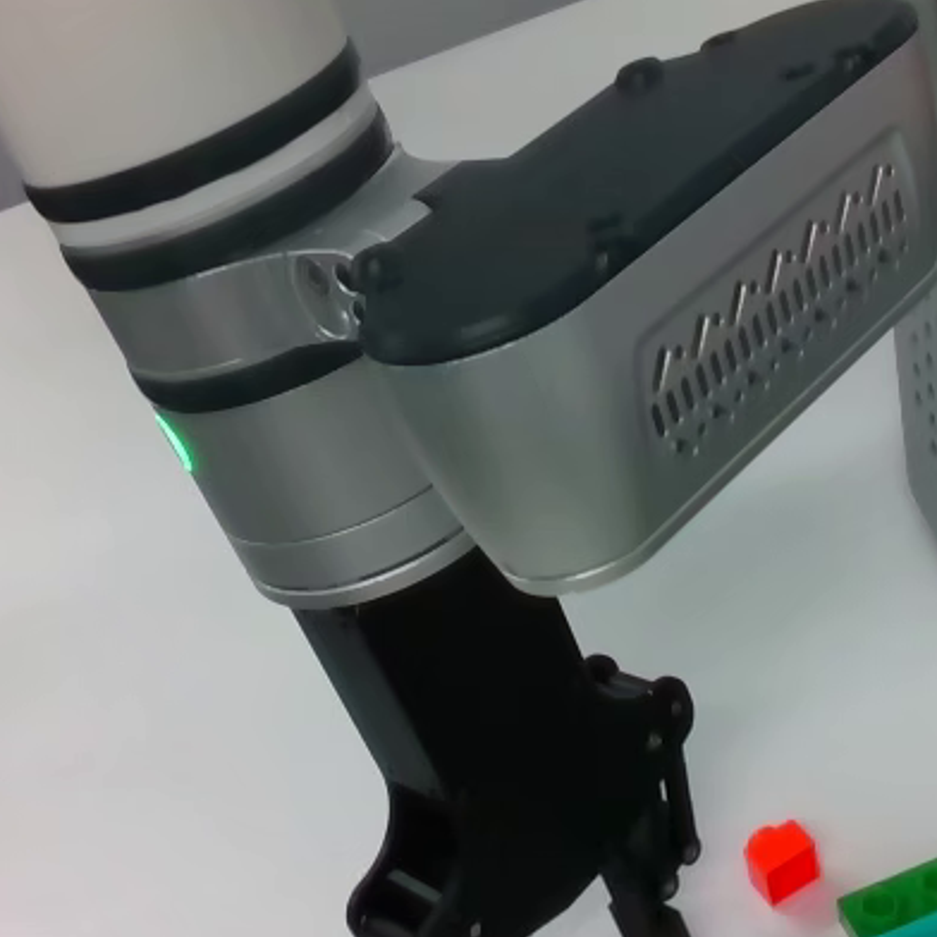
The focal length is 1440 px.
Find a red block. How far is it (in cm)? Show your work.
Location: (782, 854)
Endpoints: (751, 877), (812, 839)
Size in the image = √((812 - 751)² + (877 - 839)²) = 72 px
Real size ≈ 1.8 cm
Distance = focal length · real size / size in the image = 1440 · 1.8 / 72 = 36.0 cm
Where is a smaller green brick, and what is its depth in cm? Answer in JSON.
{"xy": [897, 902], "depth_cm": 35.3}
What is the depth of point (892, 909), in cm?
35.3
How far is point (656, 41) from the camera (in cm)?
73.1
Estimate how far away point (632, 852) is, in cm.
31.6
